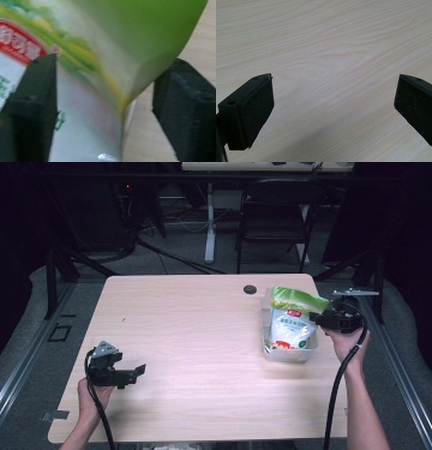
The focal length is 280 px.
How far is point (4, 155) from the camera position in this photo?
58 millimetres

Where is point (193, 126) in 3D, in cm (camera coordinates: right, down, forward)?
(2.2, 1.2, 7.6)

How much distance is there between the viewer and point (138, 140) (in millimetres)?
244

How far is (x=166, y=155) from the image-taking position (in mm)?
238

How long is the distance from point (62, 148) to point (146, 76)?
0.067m

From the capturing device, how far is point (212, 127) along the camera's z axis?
0.076 metres

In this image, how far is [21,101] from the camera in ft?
0.230

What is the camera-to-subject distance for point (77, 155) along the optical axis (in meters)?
0.140

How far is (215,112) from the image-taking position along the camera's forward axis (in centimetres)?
7.5

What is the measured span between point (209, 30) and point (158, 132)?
0.396ft

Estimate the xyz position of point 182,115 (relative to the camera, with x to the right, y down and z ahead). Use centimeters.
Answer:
(2.1, 1.0, 8.1)

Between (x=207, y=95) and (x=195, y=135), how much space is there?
11 millimetres

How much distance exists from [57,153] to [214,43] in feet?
0.674

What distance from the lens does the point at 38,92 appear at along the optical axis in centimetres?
7.5

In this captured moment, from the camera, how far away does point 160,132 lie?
0.247 meters

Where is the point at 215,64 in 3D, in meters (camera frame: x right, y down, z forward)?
(0.100, -0.016, 0.274)

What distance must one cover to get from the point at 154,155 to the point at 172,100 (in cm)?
16.1
